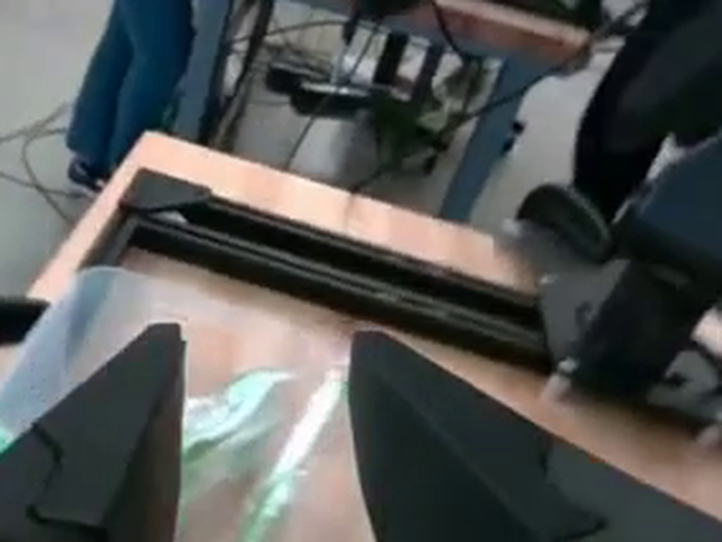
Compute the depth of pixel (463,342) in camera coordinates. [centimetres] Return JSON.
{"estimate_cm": 62.3}
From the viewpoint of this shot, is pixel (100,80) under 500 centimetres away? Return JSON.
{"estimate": true}
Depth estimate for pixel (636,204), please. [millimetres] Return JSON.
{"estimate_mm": 563}
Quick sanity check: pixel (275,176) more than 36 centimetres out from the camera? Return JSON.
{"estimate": true}
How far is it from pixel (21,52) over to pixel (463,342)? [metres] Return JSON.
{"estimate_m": 2.779}
